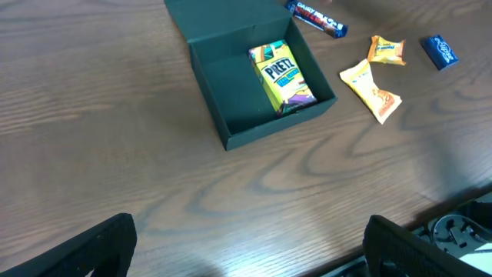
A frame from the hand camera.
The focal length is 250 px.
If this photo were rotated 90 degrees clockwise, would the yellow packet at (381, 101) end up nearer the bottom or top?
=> Bottom.
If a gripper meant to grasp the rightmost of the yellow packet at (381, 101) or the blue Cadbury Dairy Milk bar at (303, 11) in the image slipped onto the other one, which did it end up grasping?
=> The blue Cadbury Dairy Milk bar.
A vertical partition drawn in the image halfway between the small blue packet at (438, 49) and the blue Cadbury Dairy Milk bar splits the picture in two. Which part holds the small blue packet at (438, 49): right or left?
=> Right.
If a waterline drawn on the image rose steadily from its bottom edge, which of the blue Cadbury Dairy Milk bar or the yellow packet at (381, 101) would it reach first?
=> The yellow packet.
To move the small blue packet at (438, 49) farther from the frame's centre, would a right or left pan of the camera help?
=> Left.
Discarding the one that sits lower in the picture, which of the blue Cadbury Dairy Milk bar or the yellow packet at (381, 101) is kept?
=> The blue Cadbury Dairy Milk bar.
